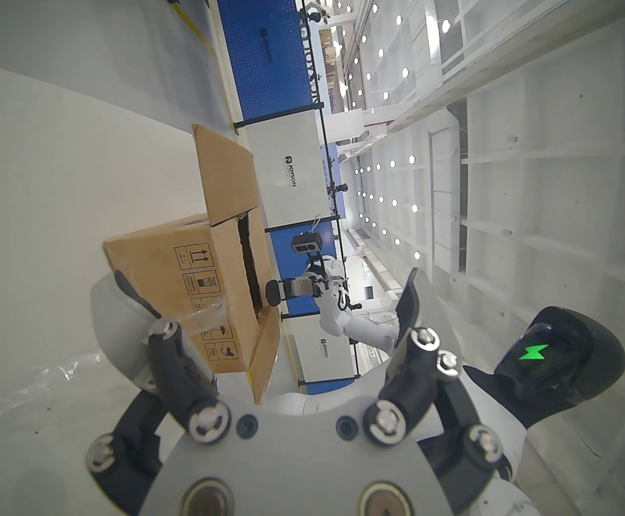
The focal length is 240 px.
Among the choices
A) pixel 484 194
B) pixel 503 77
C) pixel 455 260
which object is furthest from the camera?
pixel 455 260

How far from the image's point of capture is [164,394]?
0.219 ft

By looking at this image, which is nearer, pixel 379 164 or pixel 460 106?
pixel 460 106

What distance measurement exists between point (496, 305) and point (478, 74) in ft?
13.767

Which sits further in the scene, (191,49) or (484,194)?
(484,194)

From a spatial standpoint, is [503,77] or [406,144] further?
[406,144]

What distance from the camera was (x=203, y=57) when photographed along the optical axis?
7.520 feet

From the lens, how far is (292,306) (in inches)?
151.75

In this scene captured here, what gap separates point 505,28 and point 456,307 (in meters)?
5.258

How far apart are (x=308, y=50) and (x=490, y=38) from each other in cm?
299.4

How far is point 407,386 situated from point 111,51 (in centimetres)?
184.1

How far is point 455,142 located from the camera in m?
4.644

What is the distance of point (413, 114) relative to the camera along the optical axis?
4.828 m

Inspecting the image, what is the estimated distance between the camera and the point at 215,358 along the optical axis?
14.08 inches

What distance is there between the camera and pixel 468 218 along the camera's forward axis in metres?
4.769

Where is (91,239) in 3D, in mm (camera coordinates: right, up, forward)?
(-274, 30, 297)

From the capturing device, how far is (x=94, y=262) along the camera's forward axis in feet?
0.975

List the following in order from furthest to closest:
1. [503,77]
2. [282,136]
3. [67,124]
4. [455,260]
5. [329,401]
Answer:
[455,260]
[503,77]
[282,136]
[329,401]
[67,124]

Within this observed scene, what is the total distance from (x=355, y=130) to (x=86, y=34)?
5201 mm

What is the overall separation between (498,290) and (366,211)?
3899 mm

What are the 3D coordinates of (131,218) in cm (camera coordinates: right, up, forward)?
(-27.0, 7.0, 36.9)

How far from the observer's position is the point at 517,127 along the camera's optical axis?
3525mm

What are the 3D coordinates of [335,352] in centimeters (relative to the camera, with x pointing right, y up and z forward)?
(63.2, -153.4, 397.8)
